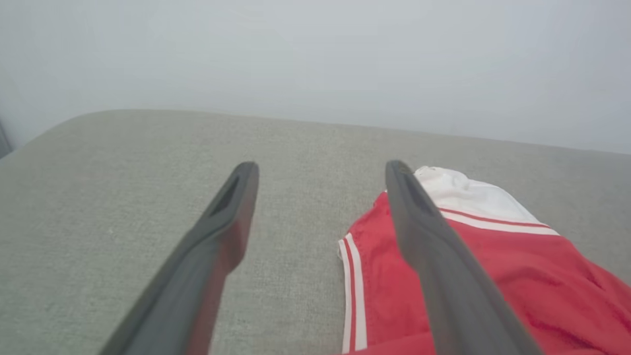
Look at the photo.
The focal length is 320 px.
Between the spot at pixel (x=527, y=169) and the spot at pixel (x=14, y=211), the object deeper in the scene is the spot at pixel (x=527, y=169).
The camera is separated from the spot at pixel (x=352, y=150) by 409 mm.
In this image, the depth of the spot at pixel (x=448, y=316) is roughly 63 mm.
In this image, the depth of the spot at pixel (x=93, y=268) is roughly 248 mm.
